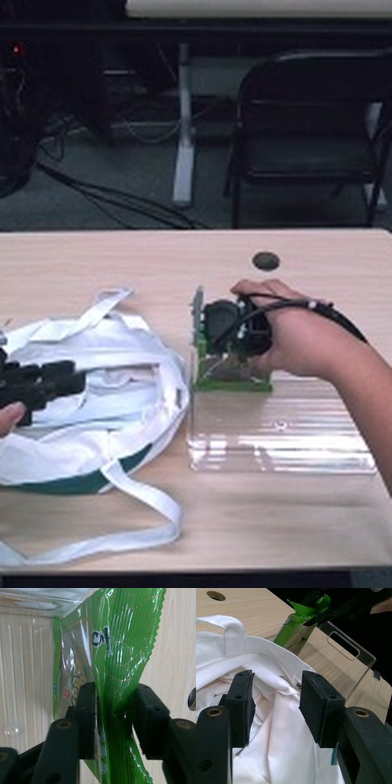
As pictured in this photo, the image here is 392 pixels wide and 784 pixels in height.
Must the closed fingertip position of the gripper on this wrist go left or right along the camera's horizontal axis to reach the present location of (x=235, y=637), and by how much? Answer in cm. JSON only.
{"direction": "left", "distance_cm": 6.0}

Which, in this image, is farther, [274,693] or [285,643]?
[285,643]

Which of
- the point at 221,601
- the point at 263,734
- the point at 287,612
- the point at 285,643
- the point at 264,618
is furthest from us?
the point at 287,612

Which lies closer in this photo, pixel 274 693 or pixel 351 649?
pixel 274 693

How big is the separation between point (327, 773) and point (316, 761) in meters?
0.02

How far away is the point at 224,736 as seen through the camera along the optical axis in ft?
0.19

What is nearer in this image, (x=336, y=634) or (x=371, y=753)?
(x=371, y=753)

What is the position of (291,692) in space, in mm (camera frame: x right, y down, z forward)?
(-4, 8, 233)

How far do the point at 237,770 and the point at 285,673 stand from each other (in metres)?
0.14

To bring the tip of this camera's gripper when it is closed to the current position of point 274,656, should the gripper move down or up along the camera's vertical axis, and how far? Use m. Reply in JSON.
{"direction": "up", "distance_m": 0.047}

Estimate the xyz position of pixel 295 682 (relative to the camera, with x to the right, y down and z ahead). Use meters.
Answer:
(0.001, -0.005, 0.247)

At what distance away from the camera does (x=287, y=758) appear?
225 millimetres

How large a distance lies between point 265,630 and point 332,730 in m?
0.41

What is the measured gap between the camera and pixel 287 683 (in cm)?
23.7

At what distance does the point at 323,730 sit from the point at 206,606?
42.6 centimetres

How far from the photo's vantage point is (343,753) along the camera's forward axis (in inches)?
3.15

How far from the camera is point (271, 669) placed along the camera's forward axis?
9.73 inches

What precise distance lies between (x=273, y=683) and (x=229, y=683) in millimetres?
73

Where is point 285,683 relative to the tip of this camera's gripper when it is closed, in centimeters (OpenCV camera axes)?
(-0.3, -1.1, 12.3)

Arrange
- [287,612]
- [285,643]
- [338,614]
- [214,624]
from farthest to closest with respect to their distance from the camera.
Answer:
[287,612] → [285,643] → [338,614] → [214,624]

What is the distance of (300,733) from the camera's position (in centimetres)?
23.1

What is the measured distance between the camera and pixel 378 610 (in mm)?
263

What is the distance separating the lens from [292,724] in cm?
23.2

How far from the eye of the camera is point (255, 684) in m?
0.26

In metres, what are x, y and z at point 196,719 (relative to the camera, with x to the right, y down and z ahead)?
(-0.118, 0.041, 0.200)

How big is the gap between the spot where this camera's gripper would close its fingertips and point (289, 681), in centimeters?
13.4
